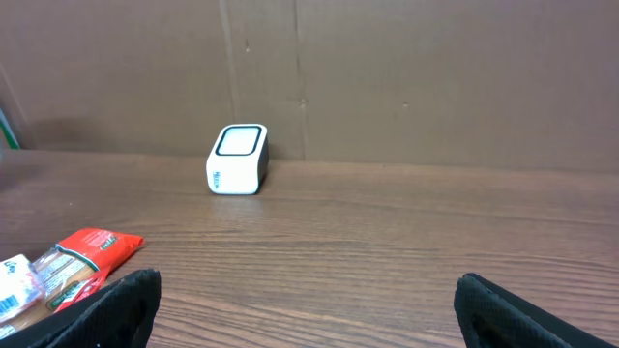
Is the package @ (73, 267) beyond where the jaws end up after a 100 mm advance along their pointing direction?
Yes.

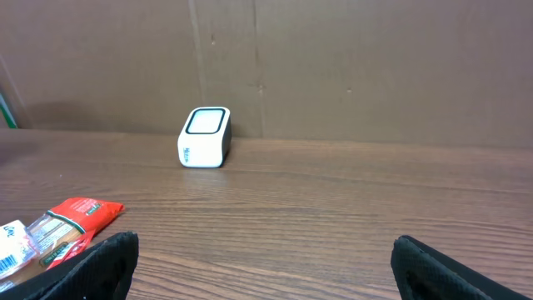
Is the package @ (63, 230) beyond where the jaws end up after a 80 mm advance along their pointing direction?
Yes.

